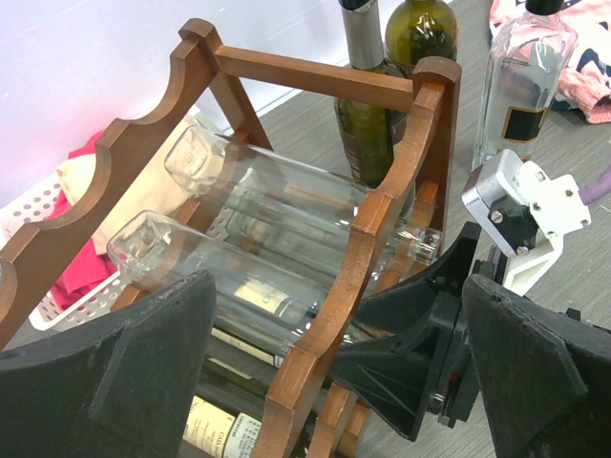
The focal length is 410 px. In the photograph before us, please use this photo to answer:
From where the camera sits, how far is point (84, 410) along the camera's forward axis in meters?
0.08

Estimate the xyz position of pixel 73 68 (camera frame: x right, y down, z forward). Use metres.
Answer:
(-0.278, -0.194, 0.523)

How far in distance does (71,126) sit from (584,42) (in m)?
0.69

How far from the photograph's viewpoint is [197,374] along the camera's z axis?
0.440 ft

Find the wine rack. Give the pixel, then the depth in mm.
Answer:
(366,225), 222 mm

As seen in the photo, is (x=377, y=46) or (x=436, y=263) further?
(x=377, y=46)

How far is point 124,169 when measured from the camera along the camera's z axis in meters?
0.32

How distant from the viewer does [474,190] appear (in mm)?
183

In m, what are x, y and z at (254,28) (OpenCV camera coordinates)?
(-0.072, -0.288, 0.600)

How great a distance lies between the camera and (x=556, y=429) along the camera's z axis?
79mm

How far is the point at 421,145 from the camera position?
26.0 cm

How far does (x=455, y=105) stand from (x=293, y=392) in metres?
0.21

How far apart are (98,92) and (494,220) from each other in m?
0.54

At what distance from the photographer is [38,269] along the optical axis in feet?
0.94

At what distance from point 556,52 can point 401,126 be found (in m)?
0.14

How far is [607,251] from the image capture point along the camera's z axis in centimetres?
43.0

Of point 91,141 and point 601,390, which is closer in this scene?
point 601,390

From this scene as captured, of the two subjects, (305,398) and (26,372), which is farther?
(305,398)
